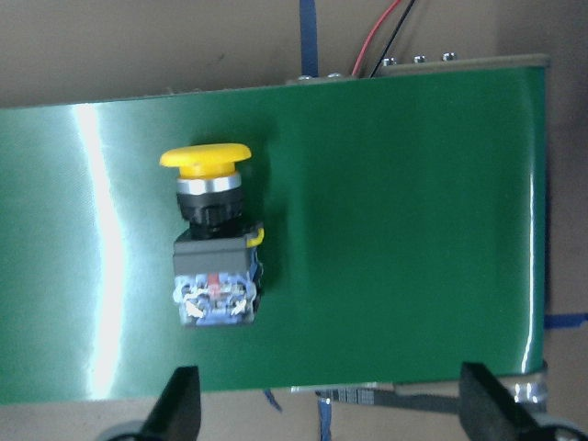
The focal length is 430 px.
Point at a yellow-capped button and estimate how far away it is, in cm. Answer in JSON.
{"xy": [205, 161], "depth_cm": 18.6}
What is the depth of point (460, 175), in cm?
20.3
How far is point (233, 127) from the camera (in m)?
0.202
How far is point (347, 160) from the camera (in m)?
0.203
